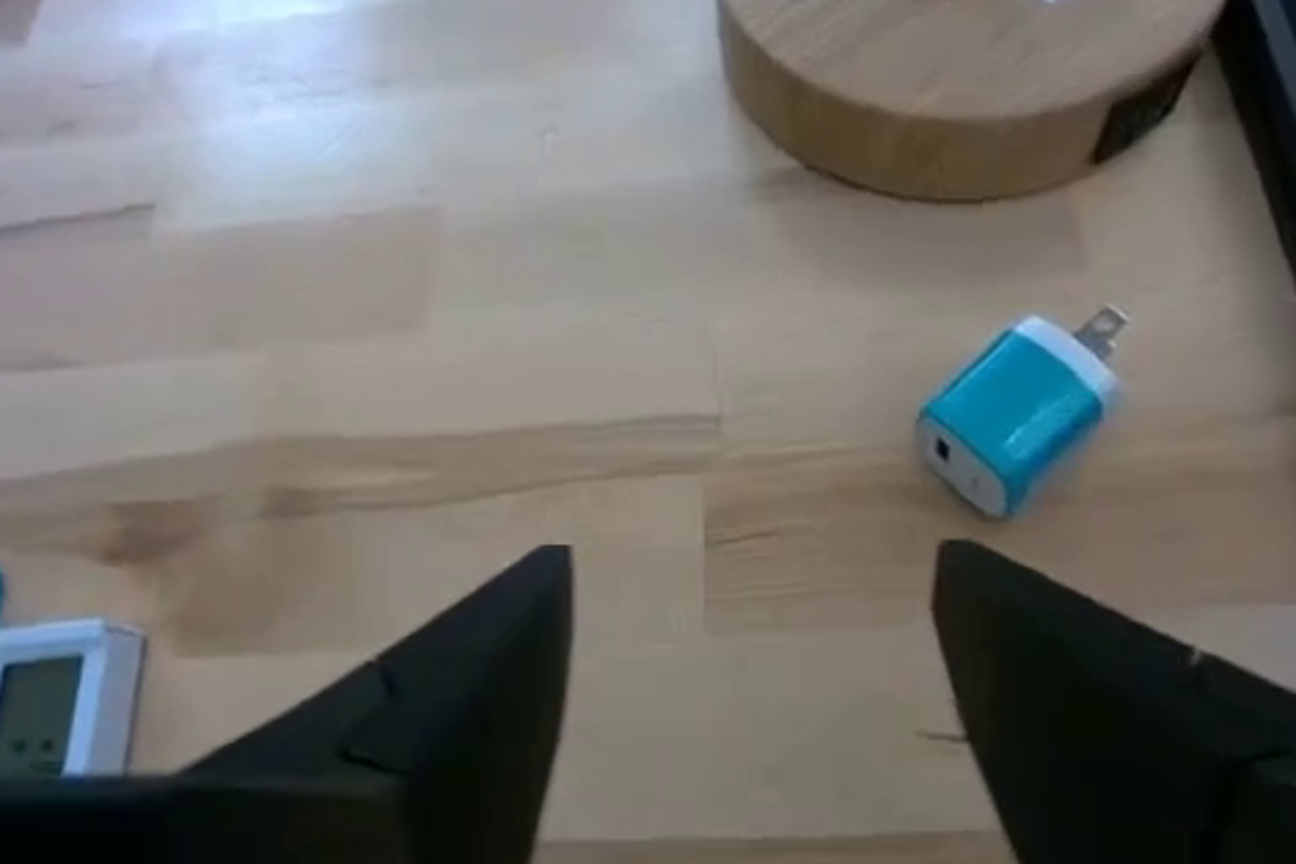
Tell me the width of the teal plug-like block at (1016, 414) in the real world. Give it in cm. 2.8 cm
